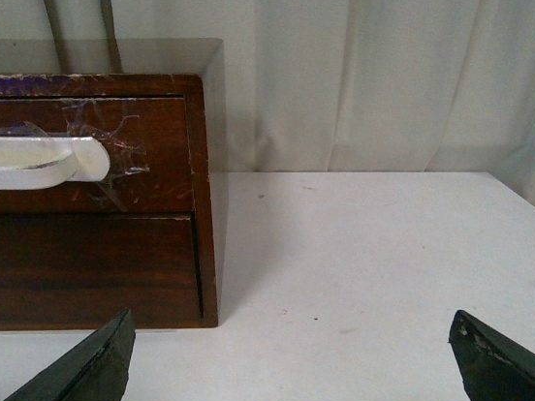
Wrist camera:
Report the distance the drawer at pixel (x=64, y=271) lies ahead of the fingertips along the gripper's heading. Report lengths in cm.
16.7cm forward.
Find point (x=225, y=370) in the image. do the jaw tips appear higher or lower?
In the image, the jaw tips appear higher than point (x=225, y=370).
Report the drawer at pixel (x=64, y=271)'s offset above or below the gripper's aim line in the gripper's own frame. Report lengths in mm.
Shift 106mm down.
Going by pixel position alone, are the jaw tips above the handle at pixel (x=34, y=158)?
No.
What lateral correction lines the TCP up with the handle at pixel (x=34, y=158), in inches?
Roughly 5.9in left for the handle at pixel (x=34, y=158).
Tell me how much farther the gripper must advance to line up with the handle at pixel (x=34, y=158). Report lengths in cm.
16.2cm or so.
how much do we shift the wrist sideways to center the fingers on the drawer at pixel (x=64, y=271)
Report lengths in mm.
Maybe 155mm left.
